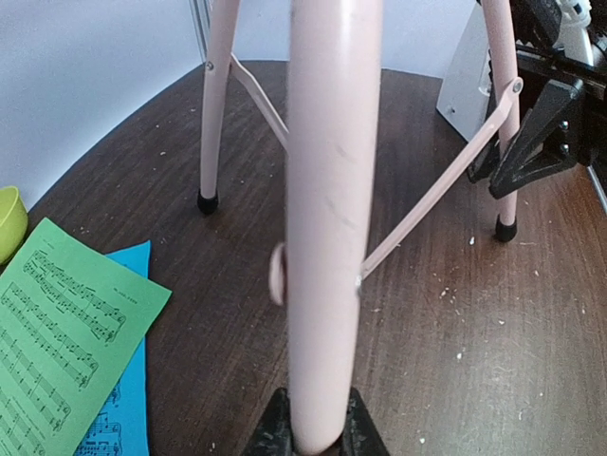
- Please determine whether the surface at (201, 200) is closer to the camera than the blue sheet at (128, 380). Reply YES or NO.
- NO
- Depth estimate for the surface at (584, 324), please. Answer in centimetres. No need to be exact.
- Maybe 19 cm.
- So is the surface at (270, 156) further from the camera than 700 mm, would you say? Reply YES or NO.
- NO
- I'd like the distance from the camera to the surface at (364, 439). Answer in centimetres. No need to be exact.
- Estimated at 6 cm.
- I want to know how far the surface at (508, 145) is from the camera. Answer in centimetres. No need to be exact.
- Depth: 16 cm.
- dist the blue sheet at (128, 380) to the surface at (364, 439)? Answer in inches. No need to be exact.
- That's roughly 8 in.
